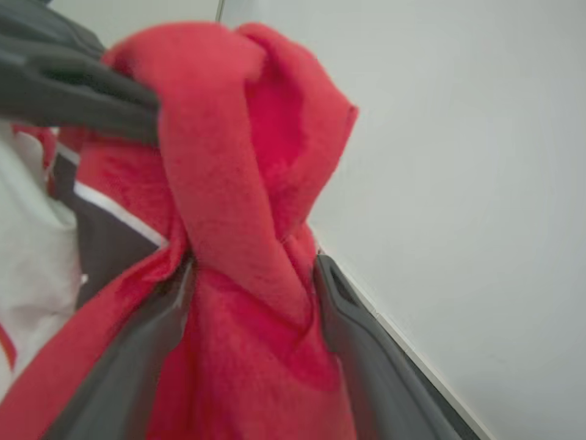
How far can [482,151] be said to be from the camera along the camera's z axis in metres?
0.45

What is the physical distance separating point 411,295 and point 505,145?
25.8 centimetres

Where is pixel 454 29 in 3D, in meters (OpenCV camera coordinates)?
(0.224, -0.266, 0.452)

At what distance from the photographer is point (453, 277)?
0.50 m

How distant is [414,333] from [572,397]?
0.28 meters

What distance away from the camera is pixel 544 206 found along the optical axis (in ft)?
1.70

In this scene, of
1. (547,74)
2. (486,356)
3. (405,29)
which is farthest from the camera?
(486,356)

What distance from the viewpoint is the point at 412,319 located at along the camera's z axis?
0.53 m

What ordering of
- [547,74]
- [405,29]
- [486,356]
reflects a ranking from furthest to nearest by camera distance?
[486,356] → [405,29] → [547,74]

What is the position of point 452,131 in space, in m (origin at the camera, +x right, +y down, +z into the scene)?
(0.227, -0.126, 0.464)

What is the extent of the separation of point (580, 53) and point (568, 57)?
1.39 inches

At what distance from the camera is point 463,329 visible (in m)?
0.63

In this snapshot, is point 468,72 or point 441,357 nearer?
point 468,72

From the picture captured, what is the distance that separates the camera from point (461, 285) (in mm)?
499

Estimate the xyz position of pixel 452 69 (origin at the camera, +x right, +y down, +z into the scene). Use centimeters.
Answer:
(22.4, -21.2, 45.8)

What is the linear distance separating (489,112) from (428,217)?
161 mm

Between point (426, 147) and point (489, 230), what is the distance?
150mm

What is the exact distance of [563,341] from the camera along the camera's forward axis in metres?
0.51

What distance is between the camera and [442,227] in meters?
0.49

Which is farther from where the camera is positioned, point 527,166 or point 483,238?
point 527,166

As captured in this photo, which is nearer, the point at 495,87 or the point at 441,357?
the point at 495,87

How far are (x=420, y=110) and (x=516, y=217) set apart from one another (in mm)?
261

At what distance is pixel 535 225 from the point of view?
1.740 ft
